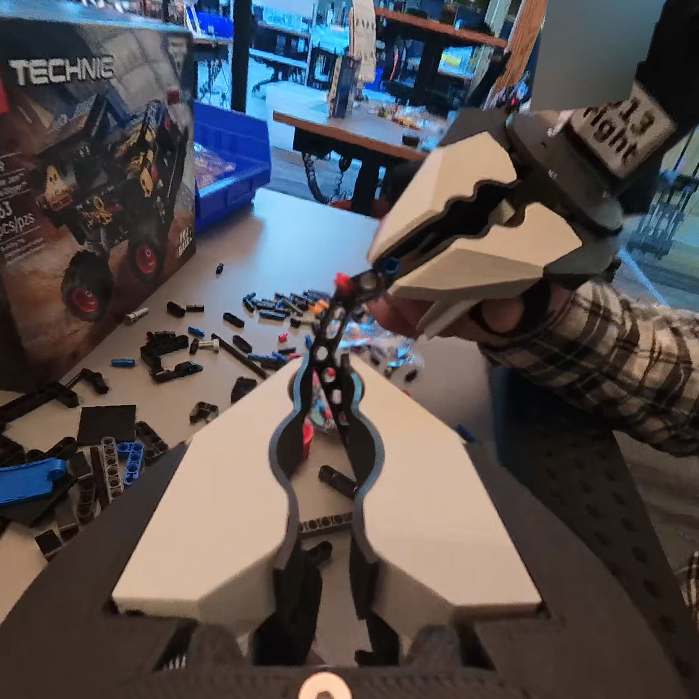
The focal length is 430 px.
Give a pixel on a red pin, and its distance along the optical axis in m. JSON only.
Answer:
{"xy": [342, 282], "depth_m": 0.130}

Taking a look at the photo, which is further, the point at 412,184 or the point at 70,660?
the point at 412,184

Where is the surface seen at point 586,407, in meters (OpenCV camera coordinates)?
(0.195, 0.053, 0.360)

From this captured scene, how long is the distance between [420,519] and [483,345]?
25.9 centimetres

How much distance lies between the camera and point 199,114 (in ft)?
2.105

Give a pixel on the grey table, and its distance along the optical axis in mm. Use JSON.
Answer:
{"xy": [304, 237], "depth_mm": 601}

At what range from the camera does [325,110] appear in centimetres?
191.4

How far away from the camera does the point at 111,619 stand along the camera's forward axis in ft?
0.180

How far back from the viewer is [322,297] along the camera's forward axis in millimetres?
458

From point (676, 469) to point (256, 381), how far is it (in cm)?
180.9

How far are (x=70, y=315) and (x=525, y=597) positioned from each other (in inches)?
12.42

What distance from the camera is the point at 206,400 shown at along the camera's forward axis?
11.91 inches

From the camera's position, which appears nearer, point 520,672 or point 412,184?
point 520,672

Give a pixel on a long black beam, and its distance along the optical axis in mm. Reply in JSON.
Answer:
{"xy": [329, 359], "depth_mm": 134}

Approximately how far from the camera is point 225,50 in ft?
11.738

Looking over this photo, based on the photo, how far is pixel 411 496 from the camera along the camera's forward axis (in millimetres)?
79

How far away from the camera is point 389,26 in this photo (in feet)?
8.465

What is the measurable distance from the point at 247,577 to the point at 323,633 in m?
0.163

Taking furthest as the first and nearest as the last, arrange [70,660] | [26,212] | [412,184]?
[26,212]
[412,184]
[70,660]

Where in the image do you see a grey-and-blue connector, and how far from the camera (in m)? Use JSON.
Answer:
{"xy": [392, 266], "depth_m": 0.140}

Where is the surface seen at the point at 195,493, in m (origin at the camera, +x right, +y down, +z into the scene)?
(-0.029, 0.028, 0.077)
